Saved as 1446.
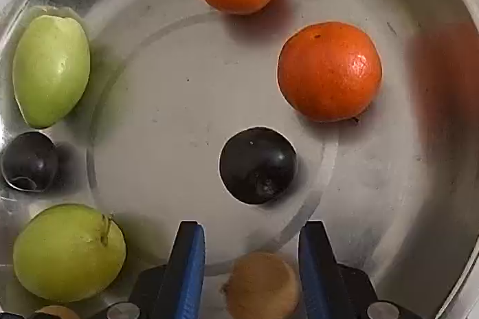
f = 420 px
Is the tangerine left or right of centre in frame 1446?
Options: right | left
right
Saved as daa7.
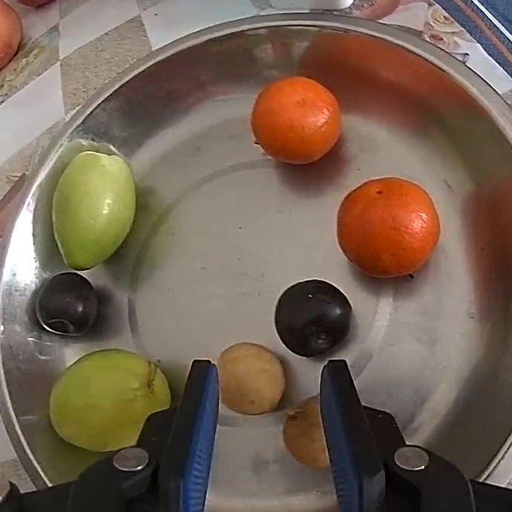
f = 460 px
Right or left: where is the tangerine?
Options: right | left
right
